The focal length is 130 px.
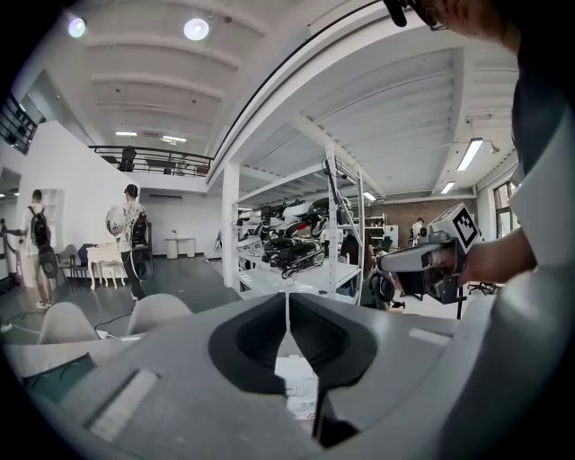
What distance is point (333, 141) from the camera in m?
2.030

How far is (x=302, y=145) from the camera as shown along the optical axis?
2.325m

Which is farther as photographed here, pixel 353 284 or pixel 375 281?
pixel 353 284

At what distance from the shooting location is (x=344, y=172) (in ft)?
3.362

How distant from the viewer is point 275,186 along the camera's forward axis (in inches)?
52.69

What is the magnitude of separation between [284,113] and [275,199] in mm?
1242

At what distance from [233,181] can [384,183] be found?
14.889 ft

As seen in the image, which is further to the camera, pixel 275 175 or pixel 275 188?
pixel 275 175

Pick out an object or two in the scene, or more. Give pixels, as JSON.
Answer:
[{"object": "white pack", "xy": [296, 384]}]

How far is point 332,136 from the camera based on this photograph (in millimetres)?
1958

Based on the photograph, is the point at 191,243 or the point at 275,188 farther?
the point at 191,243

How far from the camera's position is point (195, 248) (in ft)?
16.172

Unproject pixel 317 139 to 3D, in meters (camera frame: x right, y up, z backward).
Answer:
(0.459, 1.309, -1.811)

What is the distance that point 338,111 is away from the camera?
1.423 metres

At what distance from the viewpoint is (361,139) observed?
1.948 m

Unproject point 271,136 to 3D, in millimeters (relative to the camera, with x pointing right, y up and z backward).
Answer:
(-260, 1535, -2041)

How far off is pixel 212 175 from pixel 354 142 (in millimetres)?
3669

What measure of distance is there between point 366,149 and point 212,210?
5.693 m
